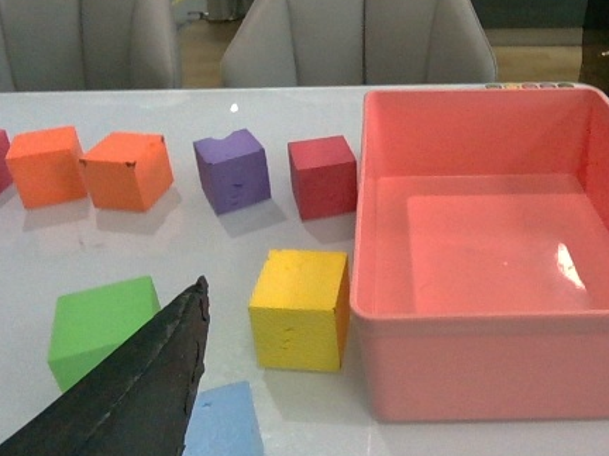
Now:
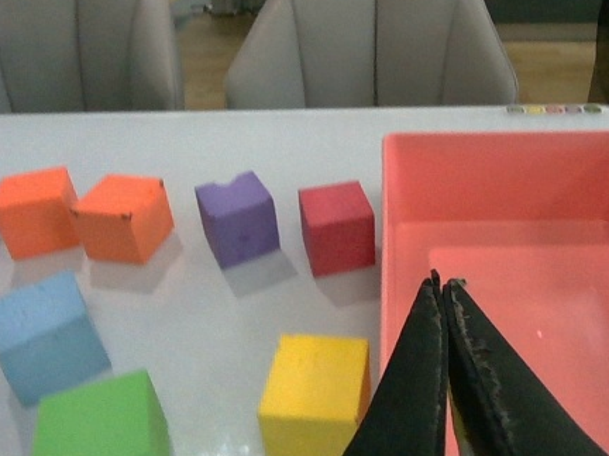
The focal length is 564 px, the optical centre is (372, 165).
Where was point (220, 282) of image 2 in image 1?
[216, 225]
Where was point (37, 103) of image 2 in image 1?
[41, 88]
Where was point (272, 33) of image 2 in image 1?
[266, 18]
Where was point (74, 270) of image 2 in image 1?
[81, 218]
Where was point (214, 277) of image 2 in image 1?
[210, 221]
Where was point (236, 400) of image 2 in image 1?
[229, 315]
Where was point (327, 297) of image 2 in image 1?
[314, 236]
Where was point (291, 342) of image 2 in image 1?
[279, 255]
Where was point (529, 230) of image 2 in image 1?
[500, 182]
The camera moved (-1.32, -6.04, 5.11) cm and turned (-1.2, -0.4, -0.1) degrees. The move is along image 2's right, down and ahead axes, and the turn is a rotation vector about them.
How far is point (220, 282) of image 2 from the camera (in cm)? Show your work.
Match in image 1: (216, 225)
Lens distortion: small
Without the rotation = (216, 225) rotated by (1.2, 0.4, 0.1) degrees = (220, 213)
Disparity in y = 213 − 282 = -69 px
Pixels from centre = 213 − 165 = 48 px
Depth = (focal length × move down − pixels from centre × move ahead) / disparity = (564 × (-6.04) − 48 × 5.11) / (-69) = (-3406.56 − 245.28) / (-69) = -3651.84 / (-69) = 52.9 cm
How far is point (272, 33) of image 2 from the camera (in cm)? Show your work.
Match in image 1: (266, 18)
Lens distortion: small
Without the rotation = (266, 18) rotated by (1.2, 0.4, 0.1) degrees = (270, 5)
Disparity in y = 5 − 33 = -28 px
Pixels from centre = 5 − 165 = -160 px
Depth = (focal length × move down − pixels from centre × move ahead) / disparity = (564 × (-6.04) − (-160) × 5.11) / (-28) = (-3406.56 − (-817.6)) / (-28) = -2588.96 / (-28) = 92.5 cm
